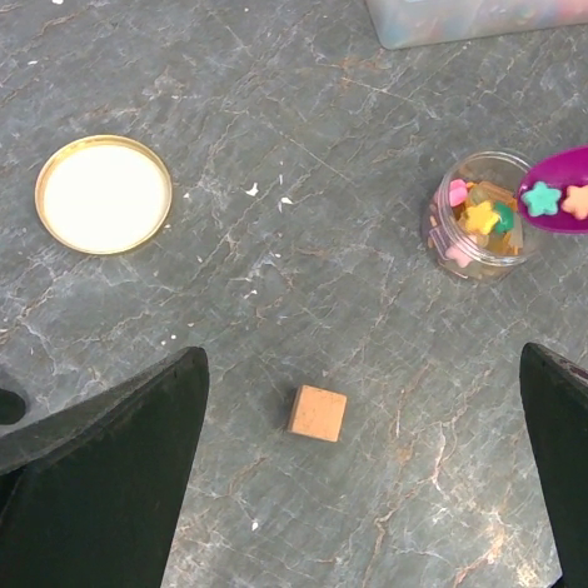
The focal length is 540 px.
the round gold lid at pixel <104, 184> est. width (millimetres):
86
